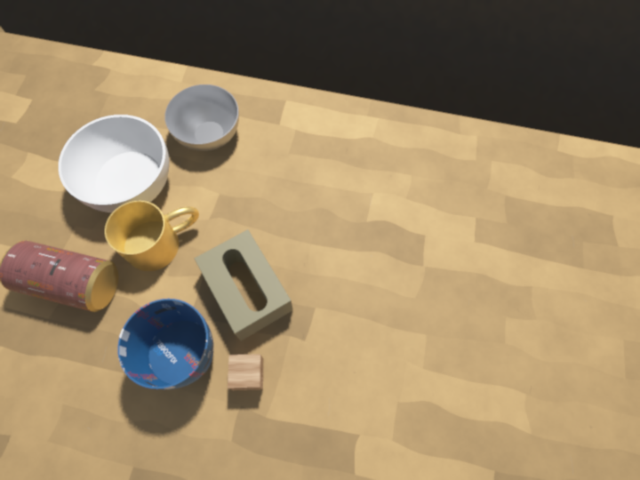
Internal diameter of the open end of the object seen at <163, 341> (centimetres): 9.6
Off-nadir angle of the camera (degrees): 23
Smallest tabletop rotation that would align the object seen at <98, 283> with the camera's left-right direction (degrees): 14
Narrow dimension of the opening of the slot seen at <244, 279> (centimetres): 2.5
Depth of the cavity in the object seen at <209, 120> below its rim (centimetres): 4.8
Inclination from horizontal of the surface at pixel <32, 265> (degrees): 3
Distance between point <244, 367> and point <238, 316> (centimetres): 6.0
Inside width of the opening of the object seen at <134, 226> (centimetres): 7.1
